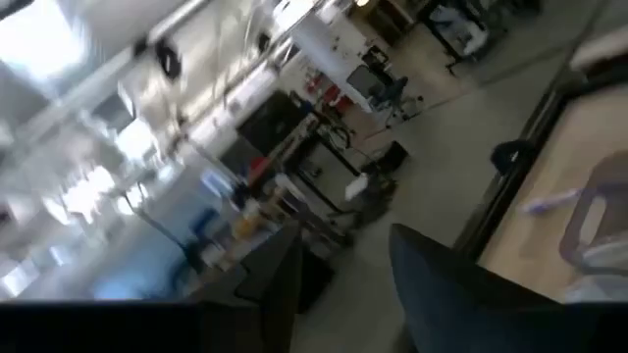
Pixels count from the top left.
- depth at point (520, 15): 379.6 centimeters
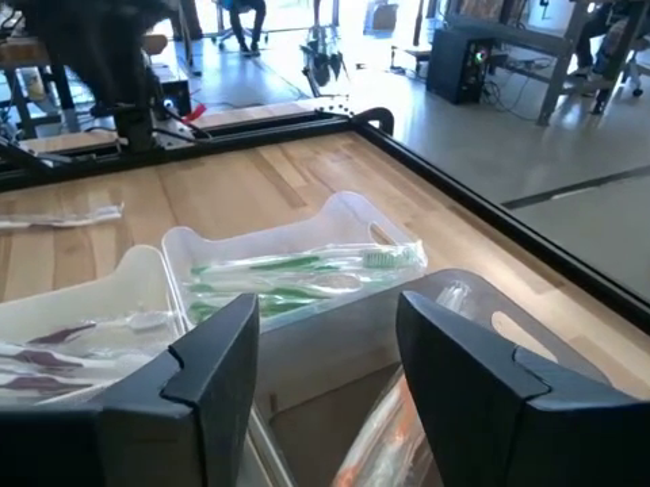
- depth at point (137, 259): 35.4 centimeters
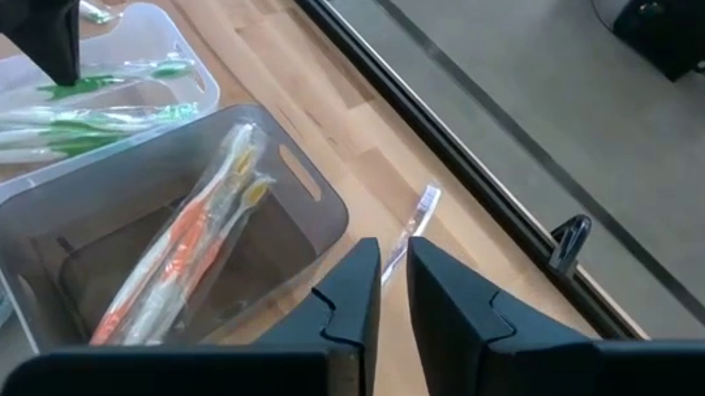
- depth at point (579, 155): 177.4 centimeters
